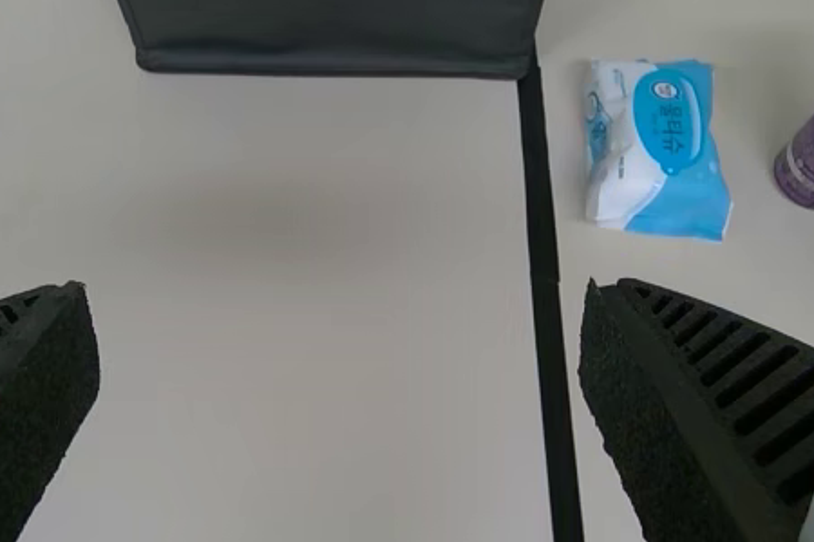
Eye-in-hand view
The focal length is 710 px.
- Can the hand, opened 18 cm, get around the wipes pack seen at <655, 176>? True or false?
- True.
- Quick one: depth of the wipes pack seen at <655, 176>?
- Looks like 44.8 cm.
